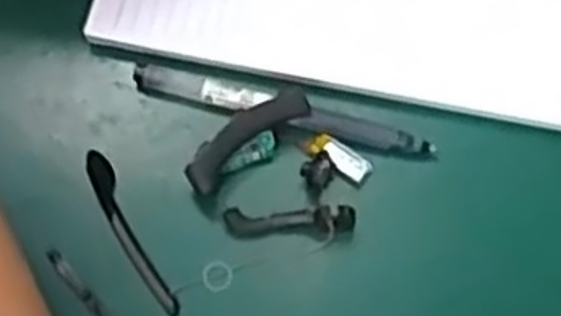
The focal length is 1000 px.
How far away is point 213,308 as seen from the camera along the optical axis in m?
0.384

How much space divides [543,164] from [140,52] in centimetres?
17.2

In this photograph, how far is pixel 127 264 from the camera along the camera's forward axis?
38.8cm

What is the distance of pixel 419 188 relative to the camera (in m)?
0.400

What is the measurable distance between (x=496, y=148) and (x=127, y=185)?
0.150 metres

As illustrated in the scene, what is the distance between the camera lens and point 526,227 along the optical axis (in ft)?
1.295

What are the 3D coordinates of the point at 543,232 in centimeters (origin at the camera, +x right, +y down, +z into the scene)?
(10.3, 2.9, 39.4)

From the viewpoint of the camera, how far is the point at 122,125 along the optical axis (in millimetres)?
412

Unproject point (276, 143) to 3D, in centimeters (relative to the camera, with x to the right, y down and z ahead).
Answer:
(-0.2, -0.6, 40.7)

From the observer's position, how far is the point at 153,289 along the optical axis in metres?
0.385

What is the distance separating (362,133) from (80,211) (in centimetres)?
11.7

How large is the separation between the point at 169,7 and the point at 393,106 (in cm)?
10.5

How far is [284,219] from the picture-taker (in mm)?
393

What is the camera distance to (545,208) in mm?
397

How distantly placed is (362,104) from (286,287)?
0.265 ft

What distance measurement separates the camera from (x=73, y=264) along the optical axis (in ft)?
1.270

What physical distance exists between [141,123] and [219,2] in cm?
6.4

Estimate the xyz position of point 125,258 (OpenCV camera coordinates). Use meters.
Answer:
(-0.061, 0.040, 0.389)
